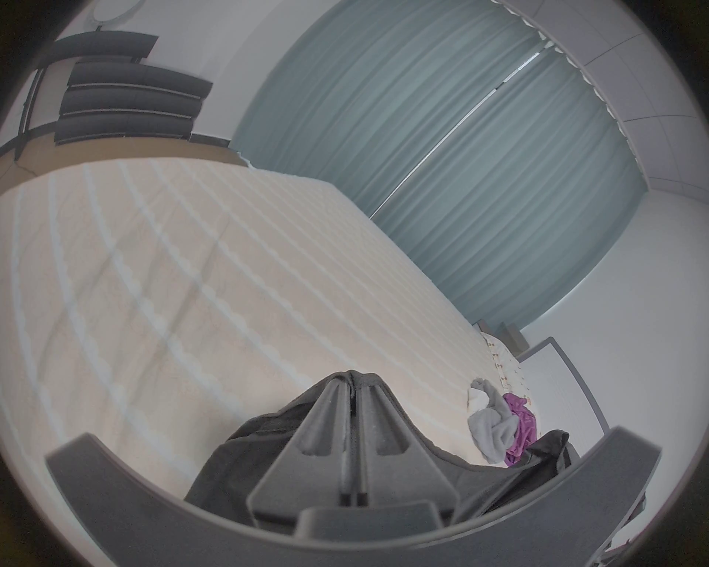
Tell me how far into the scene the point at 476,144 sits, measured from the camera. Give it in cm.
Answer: It's 101 cm away.
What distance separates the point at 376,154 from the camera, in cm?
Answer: 125 cm, roughly.
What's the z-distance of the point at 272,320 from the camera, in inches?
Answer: That's 10 in.
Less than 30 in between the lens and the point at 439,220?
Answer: no
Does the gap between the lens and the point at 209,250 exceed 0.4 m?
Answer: no
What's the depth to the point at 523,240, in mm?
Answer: 1157 mm or so.
